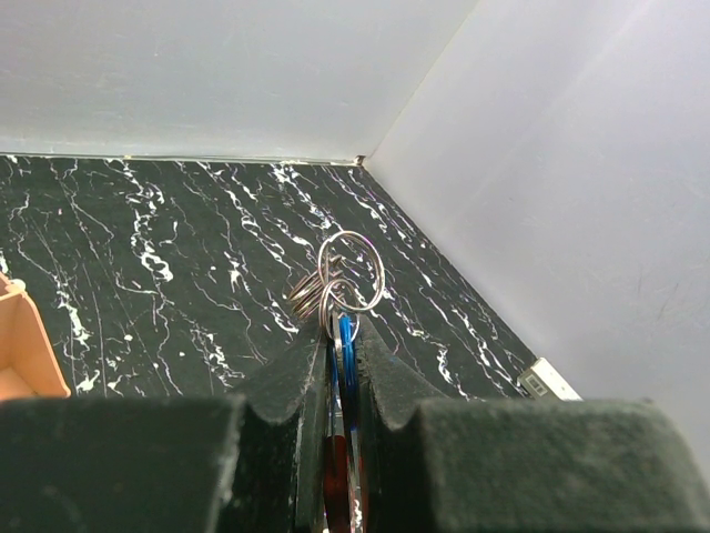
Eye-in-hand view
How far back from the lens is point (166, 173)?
0.577 m.

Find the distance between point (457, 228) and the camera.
0.865 m.

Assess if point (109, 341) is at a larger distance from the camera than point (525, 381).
No.

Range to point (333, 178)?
0.820 m.

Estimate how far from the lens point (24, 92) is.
0.454 m.

